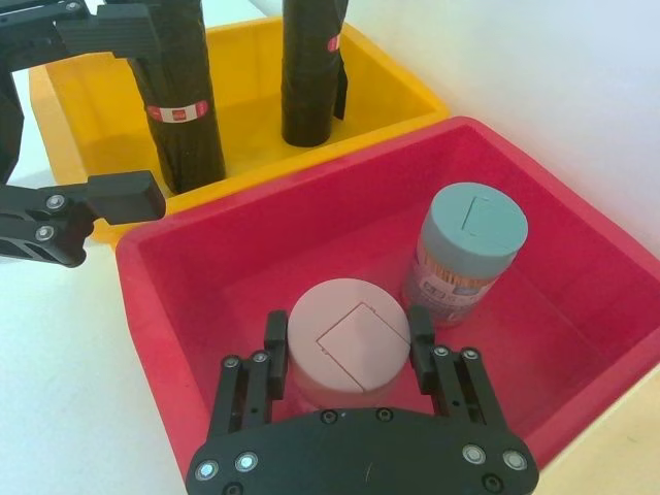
Query: Need the farther of the spot at column 192, row 469 and the garbage bag at column 177, row 93 from the camera.
Result: Between the garbage bag at column 177, row 93 and the spot at column 192, row 469, the one that lies farther from the camera is the garbage bag at column 177, row 93.
Query: depth of the spot at column 273, row 191
Result: In camera coordinates, the spot at column 273, row 191 has a depth of 21.8 centimetres.
Query: Of the spot at column 507, row 74 and the spot at column 100, row 429, which sits deeper in the scene?
Result: Between the spot at column 100, row 429 and the spot at column 507, row 74, the one that lies farther from the camera is the spot at column 507, row 74.
